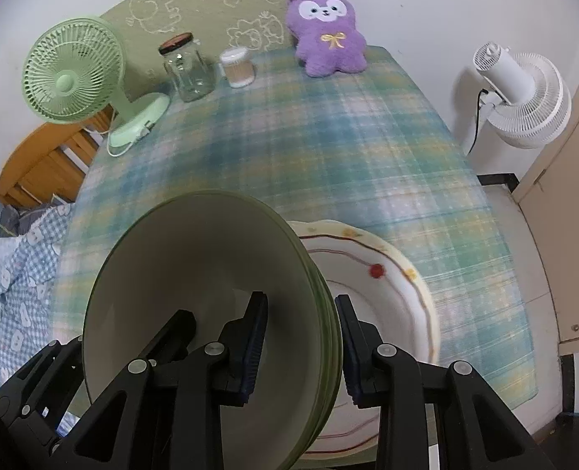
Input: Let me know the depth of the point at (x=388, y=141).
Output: 31.4 cm
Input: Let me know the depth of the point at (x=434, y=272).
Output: 22.9 cm
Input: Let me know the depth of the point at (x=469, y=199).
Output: 25.6 cm
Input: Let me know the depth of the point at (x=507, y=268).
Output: 21.0 cm
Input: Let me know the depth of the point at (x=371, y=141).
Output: 31.9 cm
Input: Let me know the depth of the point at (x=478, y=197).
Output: 25.5 cm
